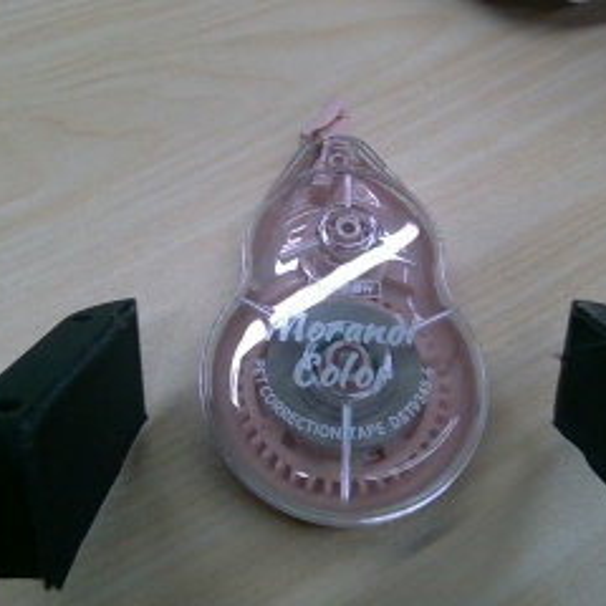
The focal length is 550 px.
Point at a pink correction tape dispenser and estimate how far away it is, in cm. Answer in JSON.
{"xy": [344, 390], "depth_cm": 9.7}
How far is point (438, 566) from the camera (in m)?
0.097
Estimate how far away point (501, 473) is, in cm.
10.5
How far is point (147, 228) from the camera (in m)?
0.129
